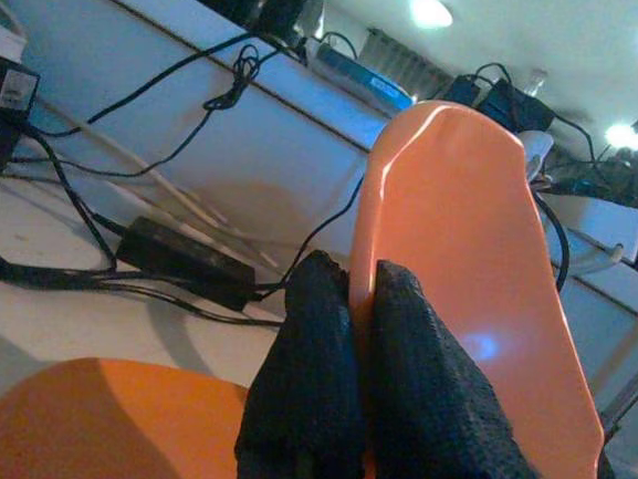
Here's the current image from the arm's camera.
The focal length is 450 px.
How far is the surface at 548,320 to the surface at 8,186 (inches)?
About 17.5 in apart.
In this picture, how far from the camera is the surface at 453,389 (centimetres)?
That's 6.1 cm.
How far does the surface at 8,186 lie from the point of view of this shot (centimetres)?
Its depth is about 40.2 cm.
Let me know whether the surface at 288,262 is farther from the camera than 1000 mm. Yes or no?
no
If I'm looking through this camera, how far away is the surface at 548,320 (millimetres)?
I'd estimate 211 mm.
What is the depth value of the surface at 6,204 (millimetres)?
Roughly 376 mm from the viewpoint.
